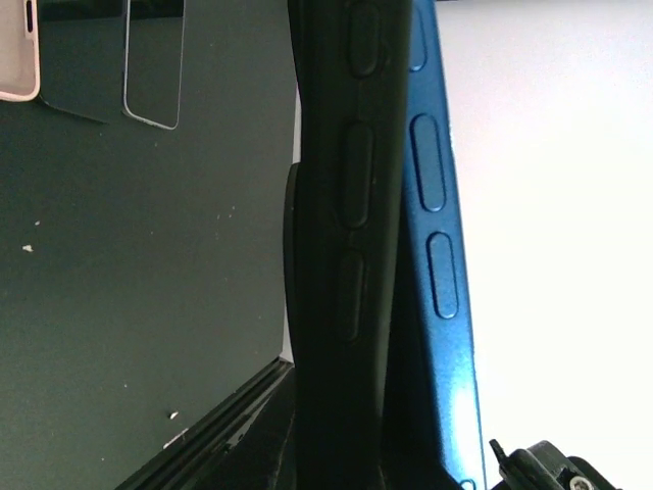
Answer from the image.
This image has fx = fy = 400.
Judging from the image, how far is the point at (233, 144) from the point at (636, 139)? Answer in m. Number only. 0.627
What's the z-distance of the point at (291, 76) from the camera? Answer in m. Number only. 0.694
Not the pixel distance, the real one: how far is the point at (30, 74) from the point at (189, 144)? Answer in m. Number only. 0.183
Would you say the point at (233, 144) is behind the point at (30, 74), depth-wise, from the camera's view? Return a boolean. True
